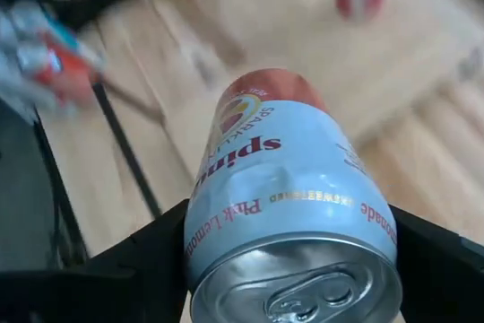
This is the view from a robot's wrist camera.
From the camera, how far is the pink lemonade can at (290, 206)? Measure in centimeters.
6.9 centimetres.
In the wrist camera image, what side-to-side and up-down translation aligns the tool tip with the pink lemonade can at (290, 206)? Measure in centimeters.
0.4 centimetres to the left, 2.2 centimetres up.
